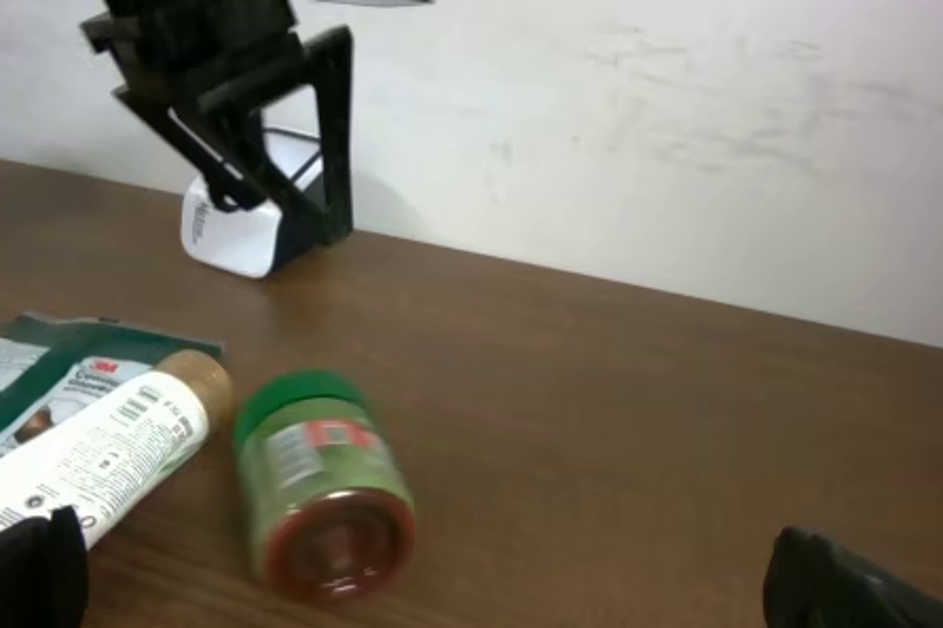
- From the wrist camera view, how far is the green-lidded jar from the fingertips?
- 17.0 centimetres
